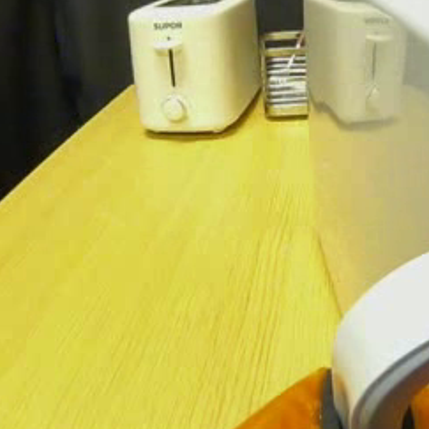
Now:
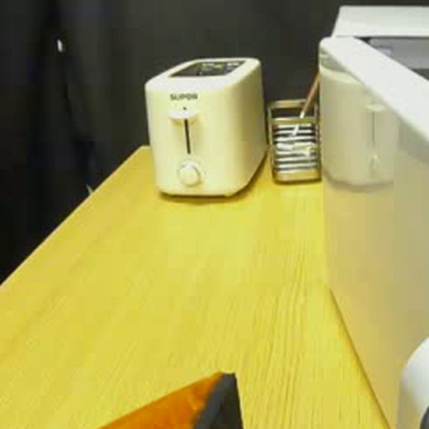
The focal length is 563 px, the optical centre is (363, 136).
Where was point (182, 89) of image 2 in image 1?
[167, 18]
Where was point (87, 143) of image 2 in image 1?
[75, 85]
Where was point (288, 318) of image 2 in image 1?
[270, 263]
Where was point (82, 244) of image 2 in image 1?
[58, 186]
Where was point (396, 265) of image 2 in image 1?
[377, 192]
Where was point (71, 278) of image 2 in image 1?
[42, 221]
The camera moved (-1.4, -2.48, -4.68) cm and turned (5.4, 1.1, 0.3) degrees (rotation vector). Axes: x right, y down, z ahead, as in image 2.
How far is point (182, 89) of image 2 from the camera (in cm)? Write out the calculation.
In image 1: (167, 18)
Lens distortion: too large to triangulate
Estimated depth ~ 62.1 cm
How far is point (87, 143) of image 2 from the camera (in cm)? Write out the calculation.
In image 1: (75, 85)
Lens distortion: too large to triangulate
Estimated depth ~ 85.9 cm
